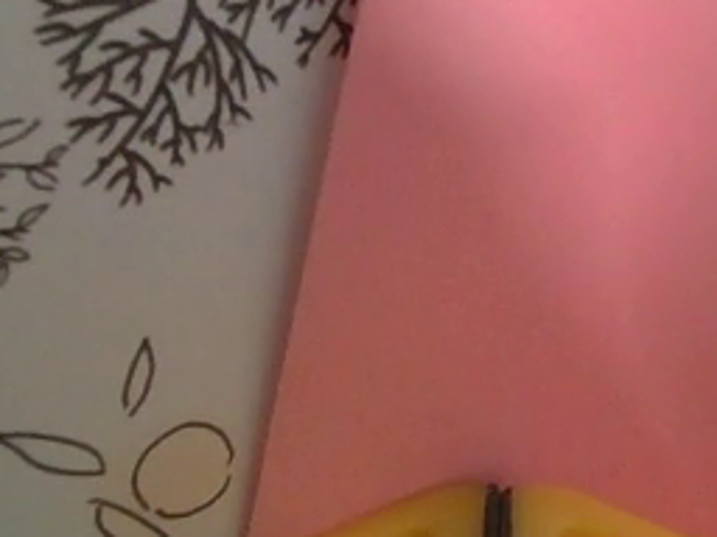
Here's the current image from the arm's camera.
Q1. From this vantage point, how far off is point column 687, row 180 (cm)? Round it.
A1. ~9 centimeters.

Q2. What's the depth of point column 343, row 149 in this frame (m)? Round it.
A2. ~0.07 meters.

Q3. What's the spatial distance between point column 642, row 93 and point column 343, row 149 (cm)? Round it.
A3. ~3 centimeters.

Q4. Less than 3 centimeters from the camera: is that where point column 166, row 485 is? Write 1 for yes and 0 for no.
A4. 0

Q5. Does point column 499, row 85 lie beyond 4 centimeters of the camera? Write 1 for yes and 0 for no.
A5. 1

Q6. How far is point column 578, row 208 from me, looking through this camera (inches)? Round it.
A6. ~3 inches.

